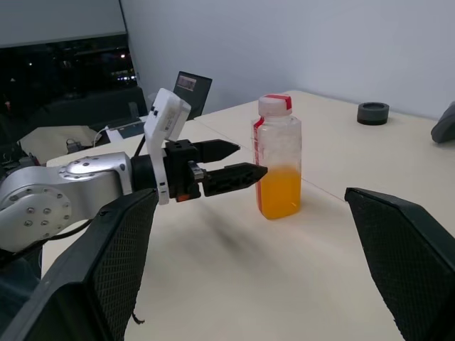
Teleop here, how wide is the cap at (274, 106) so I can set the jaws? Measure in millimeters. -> 26
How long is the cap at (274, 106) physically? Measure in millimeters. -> 38
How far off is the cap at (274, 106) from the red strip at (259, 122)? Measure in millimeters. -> 26
